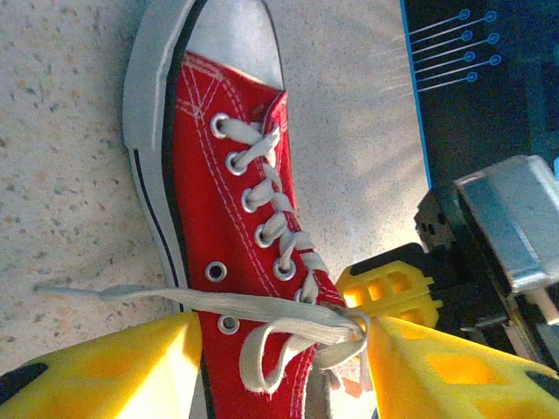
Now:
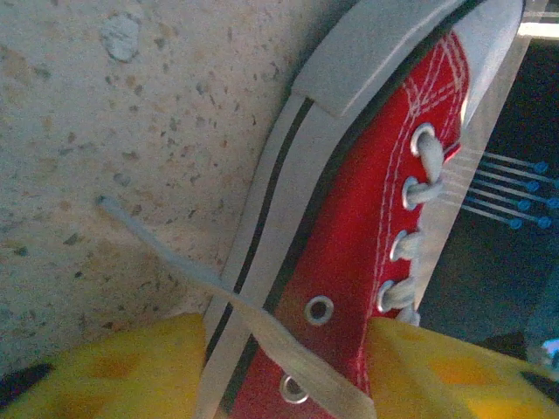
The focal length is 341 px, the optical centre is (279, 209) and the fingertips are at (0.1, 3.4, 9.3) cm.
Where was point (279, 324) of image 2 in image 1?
[198, 291]
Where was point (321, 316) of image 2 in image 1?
[220, 273]
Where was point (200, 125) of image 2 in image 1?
[75, 210]
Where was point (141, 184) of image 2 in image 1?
[60, 265]
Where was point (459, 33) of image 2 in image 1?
[193, 49]
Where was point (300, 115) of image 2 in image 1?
[137, 161]
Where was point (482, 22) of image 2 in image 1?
[206, 29]
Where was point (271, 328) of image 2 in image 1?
[194, 293]
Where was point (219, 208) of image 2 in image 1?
[130, 245]
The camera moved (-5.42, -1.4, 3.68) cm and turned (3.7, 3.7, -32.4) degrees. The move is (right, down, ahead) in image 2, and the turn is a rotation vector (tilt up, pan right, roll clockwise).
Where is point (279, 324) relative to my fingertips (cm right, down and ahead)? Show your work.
Match in image 1: (198, 291)
Lens distortion: small
Corrected for the turn = (198, 291) rotated by (-3.7, -3.7, 32.4) degrees = (135, 251)
Disparity in x = 135 - 279 = -144 px
Pixels from centre = 135 - 279 = -144 px
Depth = (focal length · move right - pixels from centre · move ahead) / disparity = (341 · (-5.42) - (-144) · 3.68) / (-144) = (-1848.22 - (-529.92)) / (-144) = -1318.3 / (-144) = 9.2 cm
Right of the camera = (x - centre x) · depth / focal length = (279 - 279) · 9.2 / 341 = 0.0 cm
Down from the camera = (y - centre y) · depth / focal length = (324 - 209) · 9.2 / 341 = 3.1 cm
Offset = (right, down, depth) - fingertips = (0.0, 3.1, 9.2) - (0.1, 3.4, 9.3) = (-0.1, -0.3, -0.1) cm
Between the fingers? yes
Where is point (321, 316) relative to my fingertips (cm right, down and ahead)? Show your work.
Match in image 1: (220, 273)
Lens distortion: small
Corrected for the turn = (220, 273) rotated by (-3.7, -3.7, 32.4) degrees = (165, 247)
Disparity in x = 165 - 321 = -156 px
Pixels from centre = 165 - 279 = -114 px
Depth = (focal length · move right - pixels from centre · move ahead) / disparity = (341 · (-5.42) - (-114) · 3.68) / (-156) = (-1848.22 - (-419.52)) / (-156) = -1428.7 / (-156) = 9.2 cm
Right of the camera = (x - centre x) · depth / focal length = (321 - 279) · 9.2 / 341 = 1.1 cm
Down from the camera = (y - centre y) · depth / focal length = (316 - 209) · 9.2 / 341 = 2.9 cm
Offset = (right, down, depth) - fingertips = (1.1, 2.9, 9.2) - (0.1, 3.4, 9.3) = (1.0, -0.5, -0.1) cm
Between the fingers? yes
